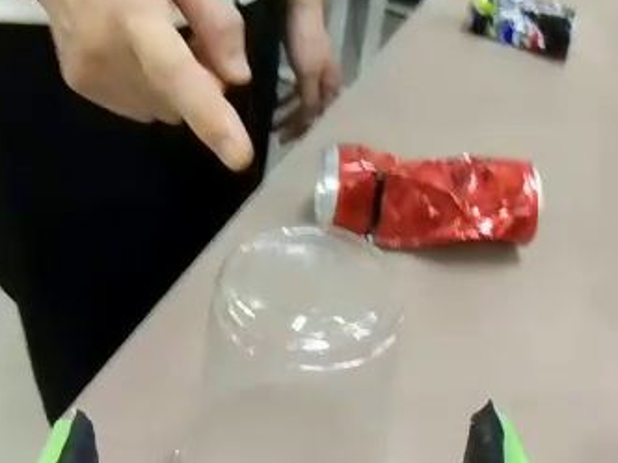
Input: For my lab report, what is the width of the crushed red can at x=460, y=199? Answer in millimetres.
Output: 48 mm
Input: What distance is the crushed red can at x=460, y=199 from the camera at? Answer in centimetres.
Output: 35.7 cm
